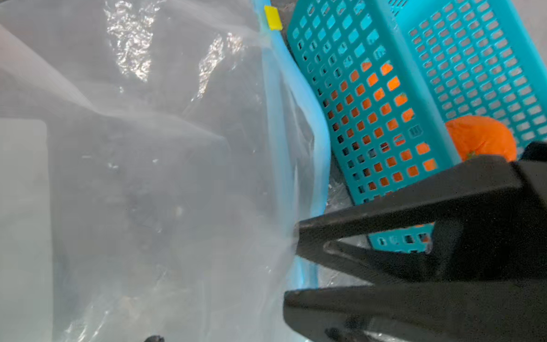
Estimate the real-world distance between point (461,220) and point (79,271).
17.1 centimeters.

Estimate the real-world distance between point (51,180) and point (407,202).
16.8 centimeters.

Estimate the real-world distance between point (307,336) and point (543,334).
6.2 centimeters.

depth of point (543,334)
7.1 centimeters.

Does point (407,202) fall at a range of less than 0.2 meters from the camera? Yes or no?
Yes.

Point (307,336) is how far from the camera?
10.6 centimeters.

